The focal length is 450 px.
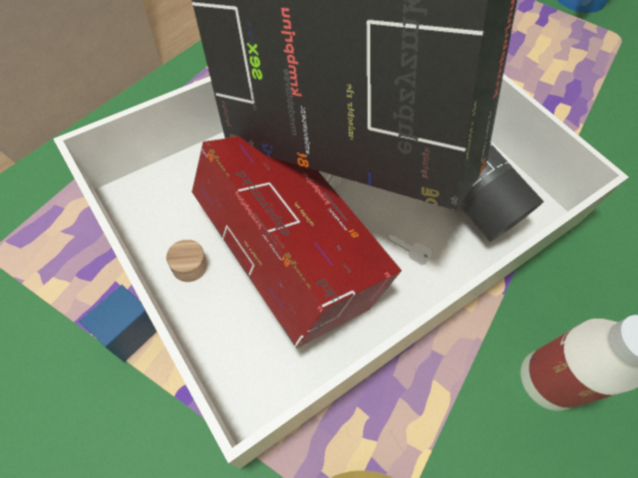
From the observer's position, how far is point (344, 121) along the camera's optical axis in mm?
322

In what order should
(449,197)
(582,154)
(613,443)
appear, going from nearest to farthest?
(449,197)
(613,443)
(582,154)

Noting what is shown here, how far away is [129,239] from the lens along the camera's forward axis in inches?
16.65

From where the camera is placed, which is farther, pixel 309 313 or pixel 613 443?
pixel 613 443

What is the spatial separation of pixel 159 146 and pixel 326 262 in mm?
231

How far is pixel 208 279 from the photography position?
16.06 inches

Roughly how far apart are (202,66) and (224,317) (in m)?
0.323

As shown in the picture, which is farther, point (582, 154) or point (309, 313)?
point (582, 154)

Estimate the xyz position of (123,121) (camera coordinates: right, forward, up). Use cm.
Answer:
(-17.5, 40.7, 10.5)

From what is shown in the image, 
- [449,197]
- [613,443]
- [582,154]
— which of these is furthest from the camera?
[582,154]

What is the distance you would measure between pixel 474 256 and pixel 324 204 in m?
0.162

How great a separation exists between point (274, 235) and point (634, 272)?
35.9 centimetres

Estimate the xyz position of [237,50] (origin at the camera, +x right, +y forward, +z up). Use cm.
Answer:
(-6.0, 33.8, 14.1)

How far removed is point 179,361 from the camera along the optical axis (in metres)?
0.300

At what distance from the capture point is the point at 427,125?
0.287m

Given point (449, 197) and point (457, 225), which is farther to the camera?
point (457, 225)

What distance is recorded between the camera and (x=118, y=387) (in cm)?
36.3

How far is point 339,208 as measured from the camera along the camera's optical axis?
0.382 metres

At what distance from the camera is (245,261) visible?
37.4 cm

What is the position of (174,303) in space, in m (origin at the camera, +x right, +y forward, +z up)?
(-0.125, 0.395, -0.056)

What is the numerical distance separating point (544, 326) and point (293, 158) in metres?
0.270

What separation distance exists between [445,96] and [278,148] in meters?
0.153

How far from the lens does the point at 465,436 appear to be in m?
0.360
